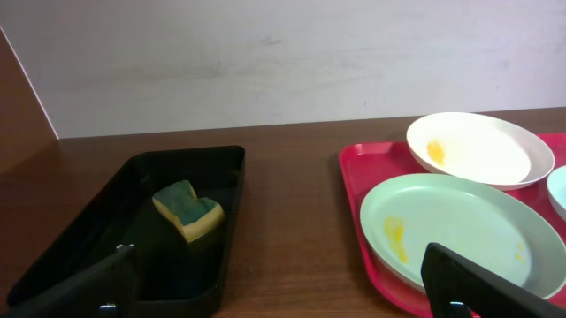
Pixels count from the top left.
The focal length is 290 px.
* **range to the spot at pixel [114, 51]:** 56.5 centimeters
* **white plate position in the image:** [482, 147]
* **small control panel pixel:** not in view
